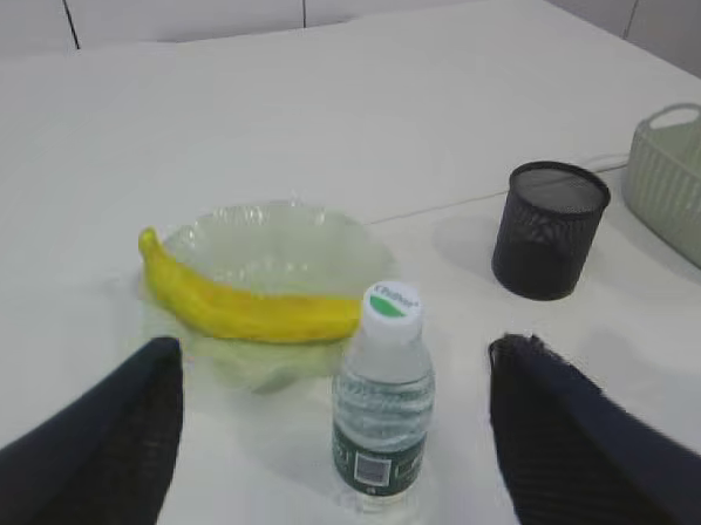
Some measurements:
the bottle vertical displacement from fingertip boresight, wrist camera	12cm down
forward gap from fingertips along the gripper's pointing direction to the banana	32cm
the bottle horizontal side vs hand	right
